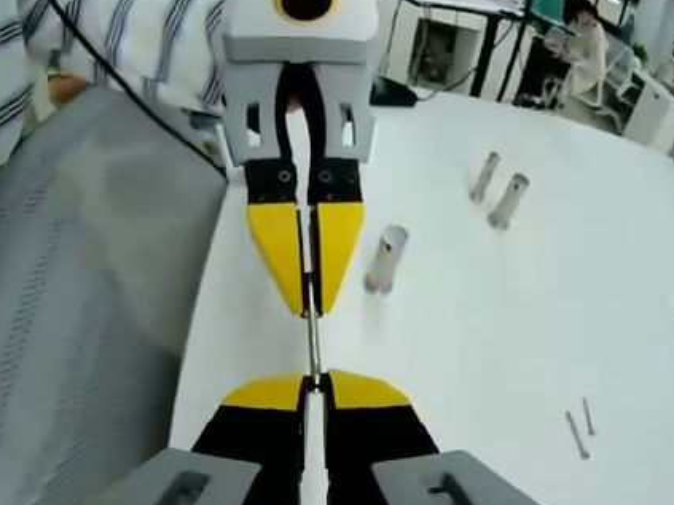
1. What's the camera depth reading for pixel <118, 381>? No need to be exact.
191 millimetres
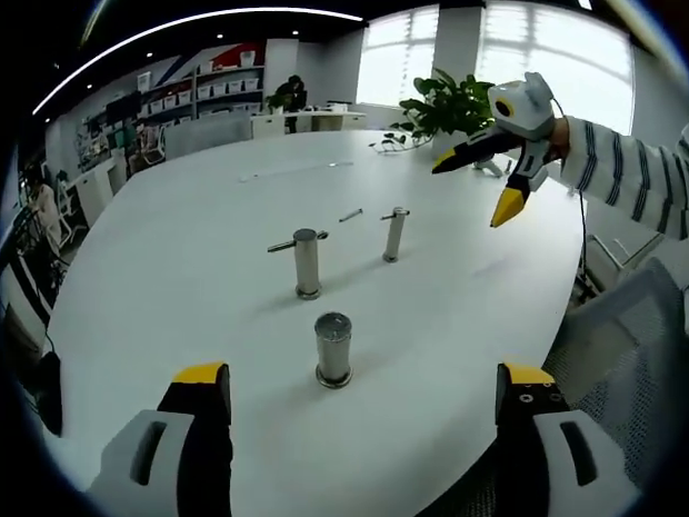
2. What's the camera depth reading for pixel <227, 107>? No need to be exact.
3578 millimetres
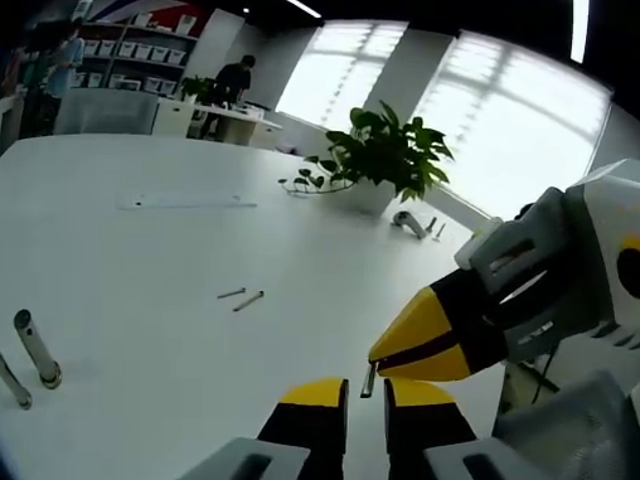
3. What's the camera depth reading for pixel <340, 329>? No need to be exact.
311 millimetres
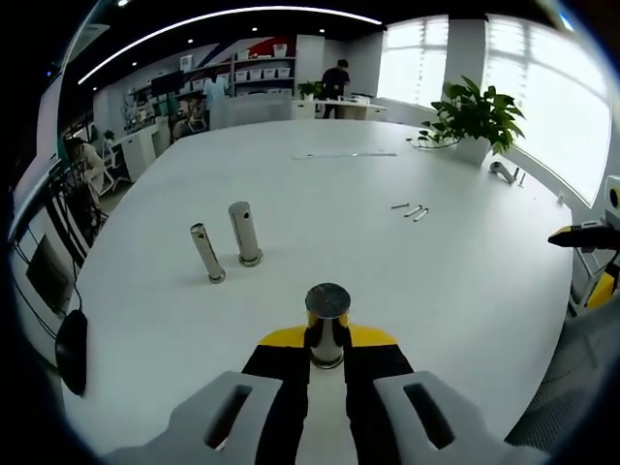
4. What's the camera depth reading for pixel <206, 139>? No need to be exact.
645 millimetres
